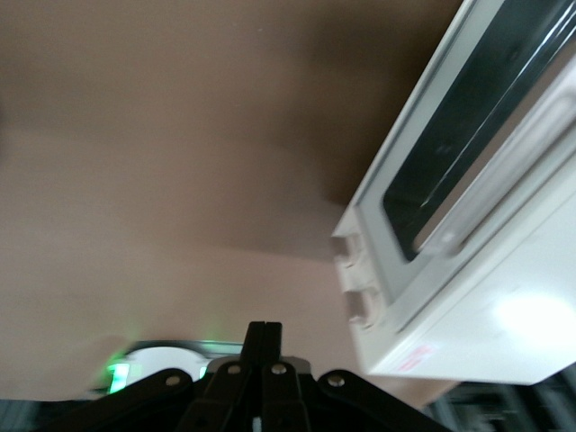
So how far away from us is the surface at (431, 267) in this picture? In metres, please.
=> 0.250 metres
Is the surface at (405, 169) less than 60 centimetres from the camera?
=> yes
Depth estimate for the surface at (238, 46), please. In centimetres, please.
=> 30.6 centimetres
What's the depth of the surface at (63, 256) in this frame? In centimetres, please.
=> 44.9 centimetres
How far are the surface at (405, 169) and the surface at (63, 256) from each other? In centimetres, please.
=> 43.5 centimetres
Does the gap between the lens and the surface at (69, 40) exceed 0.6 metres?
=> no
